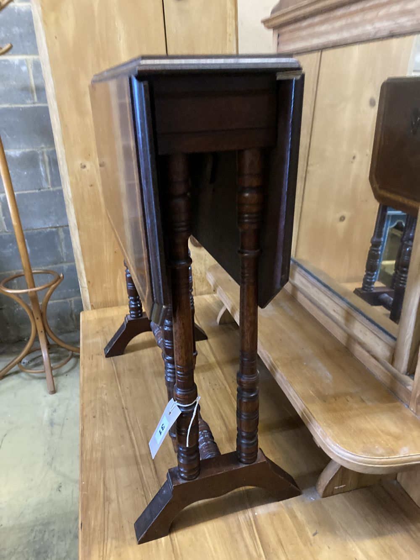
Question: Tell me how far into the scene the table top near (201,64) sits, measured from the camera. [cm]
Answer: About 60.3 cm.

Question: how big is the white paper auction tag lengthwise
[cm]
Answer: About 8.6 cm.

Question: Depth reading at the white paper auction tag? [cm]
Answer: About 82.3 cm.

